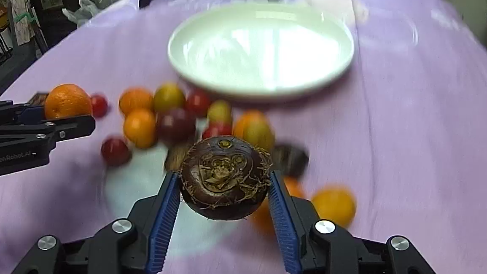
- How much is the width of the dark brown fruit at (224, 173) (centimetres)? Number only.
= 3.9
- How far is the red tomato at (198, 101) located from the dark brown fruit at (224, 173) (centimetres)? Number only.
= 16.7
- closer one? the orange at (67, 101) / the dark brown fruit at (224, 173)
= dark brown fruit
